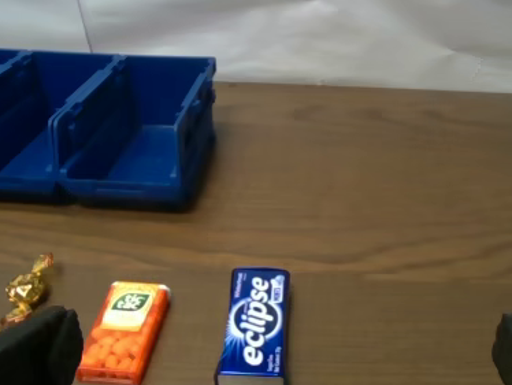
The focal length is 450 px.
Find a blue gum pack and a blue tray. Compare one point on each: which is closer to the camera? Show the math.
Blue gum pack: pixel (253, 330), depth ≈ 26.0 cm
Blue tray: pixel (34, 129), depth ≈ 46.7 cm
Depths: 26.0 < 46.7
Answer: blue gum pack
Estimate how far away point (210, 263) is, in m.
0.333
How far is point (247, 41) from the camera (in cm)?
57.4
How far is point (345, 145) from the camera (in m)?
0.480
